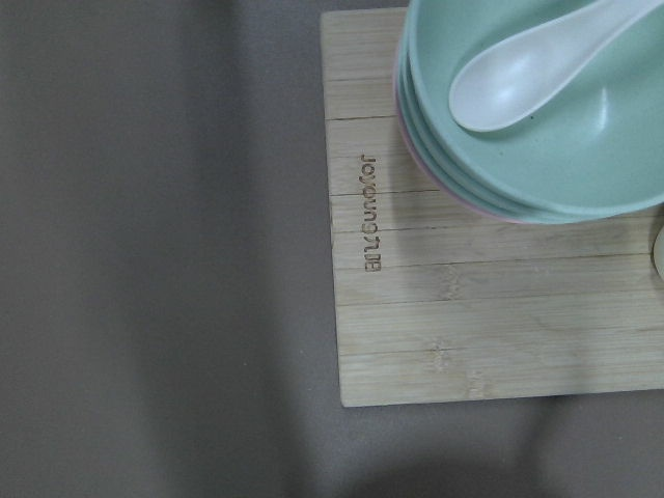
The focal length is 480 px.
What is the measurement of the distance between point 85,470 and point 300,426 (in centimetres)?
14.2

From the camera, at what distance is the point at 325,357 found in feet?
0.993

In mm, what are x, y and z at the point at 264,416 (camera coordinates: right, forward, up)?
(-44, 306, -108)

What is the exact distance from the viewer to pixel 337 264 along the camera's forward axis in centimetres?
28.9

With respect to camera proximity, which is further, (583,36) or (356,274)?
(356,274)

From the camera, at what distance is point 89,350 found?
0.304 m

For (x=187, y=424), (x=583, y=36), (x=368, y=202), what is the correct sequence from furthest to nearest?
1. (x=187, y=424)
2. (x=368, y=202)
3. (x=583, y=36)

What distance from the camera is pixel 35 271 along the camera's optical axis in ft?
0.987

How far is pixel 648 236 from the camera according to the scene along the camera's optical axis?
0.288m

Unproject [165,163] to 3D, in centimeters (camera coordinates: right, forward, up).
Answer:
(-10.3, 29.6, 5.2)

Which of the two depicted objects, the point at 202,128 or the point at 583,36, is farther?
the point at 202,128

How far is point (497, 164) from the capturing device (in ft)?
0.733

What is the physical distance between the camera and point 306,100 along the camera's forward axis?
11.51 inches

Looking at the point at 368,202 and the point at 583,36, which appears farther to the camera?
the point at 368,202

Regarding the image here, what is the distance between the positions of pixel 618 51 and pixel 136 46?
26.3cm

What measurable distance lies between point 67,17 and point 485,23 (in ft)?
0.802

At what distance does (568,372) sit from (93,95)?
0.337 meters

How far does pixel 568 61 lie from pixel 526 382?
18.5 cm

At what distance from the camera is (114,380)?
0.305 metres

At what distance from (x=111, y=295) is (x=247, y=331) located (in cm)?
8.8

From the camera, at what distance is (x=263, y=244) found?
0.298 metres

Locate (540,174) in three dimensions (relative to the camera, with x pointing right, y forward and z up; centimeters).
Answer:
(9.5, 22.1, 3.3)

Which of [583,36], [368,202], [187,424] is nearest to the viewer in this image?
[583,36]
